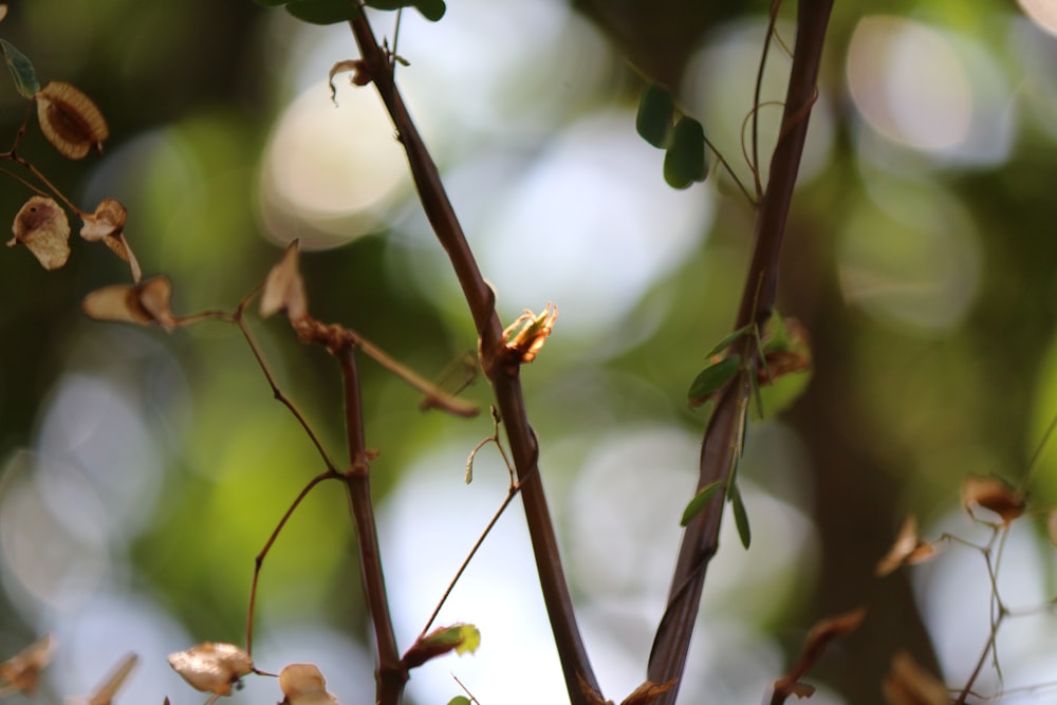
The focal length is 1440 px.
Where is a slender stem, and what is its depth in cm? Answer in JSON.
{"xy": [270, 544], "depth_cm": 26.8}
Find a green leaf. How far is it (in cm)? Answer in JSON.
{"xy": [686, 154], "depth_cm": 29.8}
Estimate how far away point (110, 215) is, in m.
0.262
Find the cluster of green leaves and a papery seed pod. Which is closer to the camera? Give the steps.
Cluster of green leaves: pixel (672, 136), depth ≈ 30.0 cm
Papery seed pod: pixel (70, 119), depth ≈ 26.8 cm
Depths: 26.8 < 30.0
Closer: papery seed pod
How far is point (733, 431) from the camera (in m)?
0.277
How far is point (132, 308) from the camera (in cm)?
24.4
